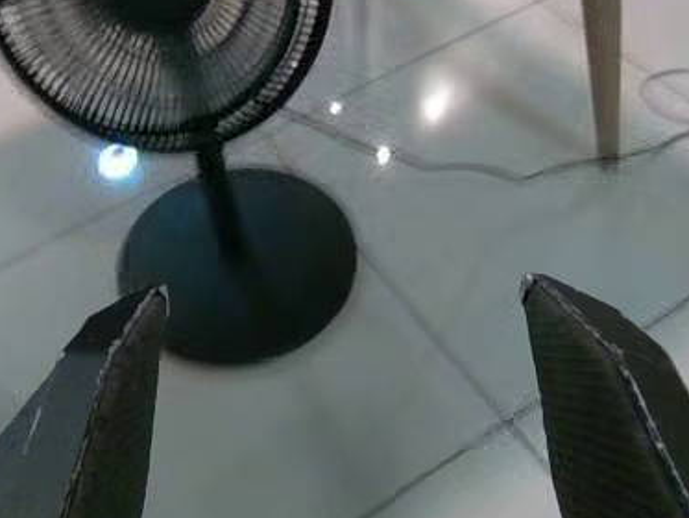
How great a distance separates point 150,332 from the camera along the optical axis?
0.101 metres

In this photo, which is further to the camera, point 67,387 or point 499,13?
point 499,13

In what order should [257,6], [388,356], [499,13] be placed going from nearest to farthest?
[257,6] < [388,356] < [499,13]

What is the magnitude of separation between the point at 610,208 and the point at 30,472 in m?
0.998

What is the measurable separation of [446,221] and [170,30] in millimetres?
471

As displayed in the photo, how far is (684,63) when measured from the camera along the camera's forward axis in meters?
1.143

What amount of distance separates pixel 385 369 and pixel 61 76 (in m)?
0.484

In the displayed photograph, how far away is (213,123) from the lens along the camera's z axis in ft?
2.218

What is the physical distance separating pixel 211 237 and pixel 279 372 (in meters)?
0.201

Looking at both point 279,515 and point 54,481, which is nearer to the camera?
point 54,481

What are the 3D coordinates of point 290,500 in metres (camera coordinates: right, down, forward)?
(-0.058, 0.253, 0.809)

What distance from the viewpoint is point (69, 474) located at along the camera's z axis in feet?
0.228

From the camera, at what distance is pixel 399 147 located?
1.064 metres

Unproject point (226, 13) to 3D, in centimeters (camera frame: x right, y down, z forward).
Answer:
(-10.7, -22.2, 66.7)

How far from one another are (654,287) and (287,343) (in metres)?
0.440

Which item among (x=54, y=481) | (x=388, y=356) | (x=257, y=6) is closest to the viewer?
(x=54, y=481)

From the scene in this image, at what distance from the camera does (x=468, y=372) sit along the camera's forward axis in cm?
88.1

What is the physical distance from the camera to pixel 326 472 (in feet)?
2.703

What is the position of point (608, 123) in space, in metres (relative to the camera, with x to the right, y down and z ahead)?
(0.331, -0.172, 0.971)

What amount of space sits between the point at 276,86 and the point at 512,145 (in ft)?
1.528

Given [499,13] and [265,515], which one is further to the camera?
[499,13]

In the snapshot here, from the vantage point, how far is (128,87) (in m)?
0.646

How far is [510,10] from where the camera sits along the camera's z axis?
122.2 cm
